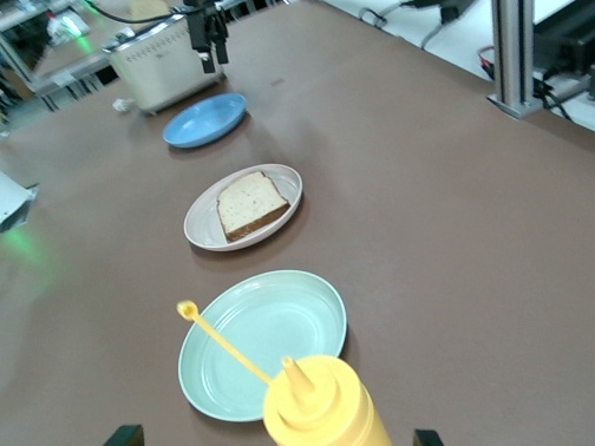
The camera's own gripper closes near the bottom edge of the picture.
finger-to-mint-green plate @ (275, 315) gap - 38.0 centimeters.
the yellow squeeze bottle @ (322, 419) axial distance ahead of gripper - 7.5 centimeters.
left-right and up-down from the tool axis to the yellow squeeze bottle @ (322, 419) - 1.7 centimeters right, 2.7 centimeters down.
